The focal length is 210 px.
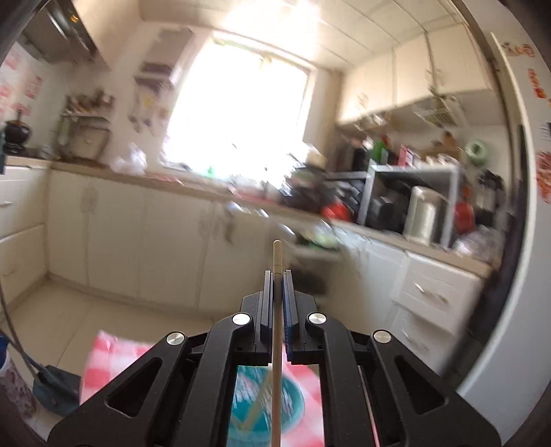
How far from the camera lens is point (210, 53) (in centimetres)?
147.9

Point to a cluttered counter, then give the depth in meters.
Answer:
[396,206], 1.135 meters

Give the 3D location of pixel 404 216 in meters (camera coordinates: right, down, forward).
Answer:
(0.781, -0.045, 1.104)

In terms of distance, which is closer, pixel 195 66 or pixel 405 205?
pixel 405 205

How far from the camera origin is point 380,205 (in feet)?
3.931

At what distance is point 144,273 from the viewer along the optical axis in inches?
40.67

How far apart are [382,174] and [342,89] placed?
3.727 feet

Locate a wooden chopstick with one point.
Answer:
[276, 256]

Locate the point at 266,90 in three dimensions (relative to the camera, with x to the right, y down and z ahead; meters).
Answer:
(-0.069, -1.265, 1.726)

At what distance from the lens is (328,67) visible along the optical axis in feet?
5.685

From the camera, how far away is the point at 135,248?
99.6cm

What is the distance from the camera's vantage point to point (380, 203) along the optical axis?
3.944 ft

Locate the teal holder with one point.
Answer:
(257,399)

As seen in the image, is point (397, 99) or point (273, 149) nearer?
point (397, 99)

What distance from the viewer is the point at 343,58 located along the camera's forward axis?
1.500 m

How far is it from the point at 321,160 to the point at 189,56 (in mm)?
1513

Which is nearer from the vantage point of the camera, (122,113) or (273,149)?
(122,113)

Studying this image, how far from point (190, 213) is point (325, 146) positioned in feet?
4.428

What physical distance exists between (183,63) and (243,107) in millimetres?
698

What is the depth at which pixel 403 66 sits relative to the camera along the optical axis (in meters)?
1.009
